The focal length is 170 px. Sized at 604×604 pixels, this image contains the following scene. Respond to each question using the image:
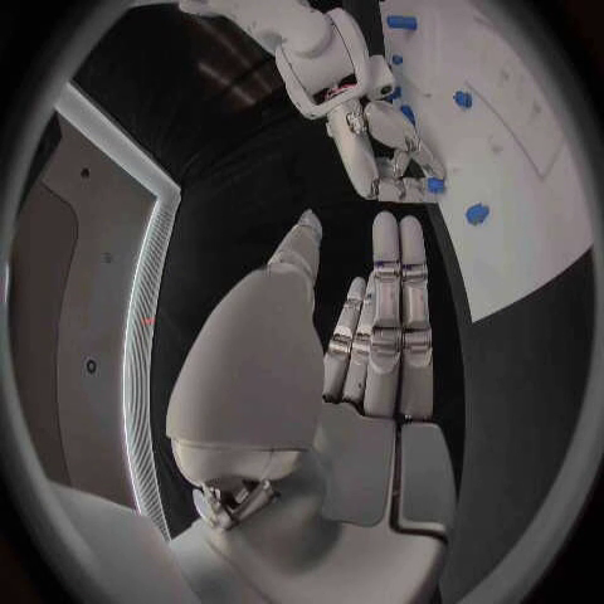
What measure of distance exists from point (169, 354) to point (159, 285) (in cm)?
47.9

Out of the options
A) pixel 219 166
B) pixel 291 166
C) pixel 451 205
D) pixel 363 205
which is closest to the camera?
pixel 451 205

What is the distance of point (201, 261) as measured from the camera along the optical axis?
948 mm

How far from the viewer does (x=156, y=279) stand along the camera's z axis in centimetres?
102.4

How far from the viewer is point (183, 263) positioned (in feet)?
3.33

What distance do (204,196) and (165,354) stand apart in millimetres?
984

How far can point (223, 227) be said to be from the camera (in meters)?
0.94

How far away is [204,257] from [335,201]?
2.675 feet

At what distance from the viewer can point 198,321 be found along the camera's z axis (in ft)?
2.82

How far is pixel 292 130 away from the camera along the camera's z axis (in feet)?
3.05

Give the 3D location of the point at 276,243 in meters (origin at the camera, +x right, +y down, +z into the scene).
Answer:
(-0.139, -0.225, 0.784)

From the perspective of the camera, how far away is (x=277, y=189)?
856 millimetres

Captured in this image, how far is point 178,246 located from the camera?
42.96 inches

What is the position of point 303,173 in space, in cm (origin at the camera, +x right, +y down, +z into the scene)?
(-0.8, -56.1, 82.0)

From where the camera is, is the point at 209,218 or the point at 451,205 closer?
the point at 451,205

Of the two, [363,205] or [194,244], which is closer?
[363,205]

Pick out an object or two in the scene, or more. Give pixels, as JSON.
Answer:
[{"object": "board", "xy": [529, 76]}]

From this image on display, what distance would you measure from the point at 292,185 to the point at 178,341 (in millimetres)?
1019
